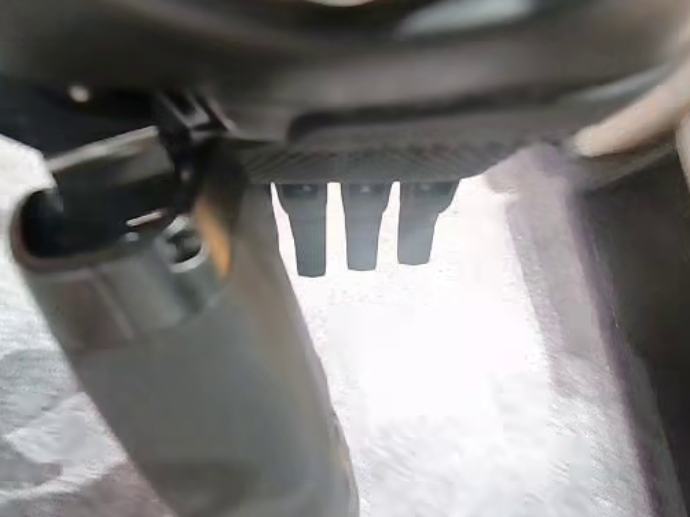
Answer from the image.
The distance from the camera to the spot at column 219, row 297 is 5.7 centimeters.
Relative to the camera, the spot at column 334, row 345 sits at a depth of 53.5 centimeters.
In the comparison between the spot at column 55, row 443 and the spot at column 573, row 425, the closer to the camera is the spot at column 55, row 443.
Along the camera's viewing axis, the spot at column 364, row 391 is 52.8 centimeters out.
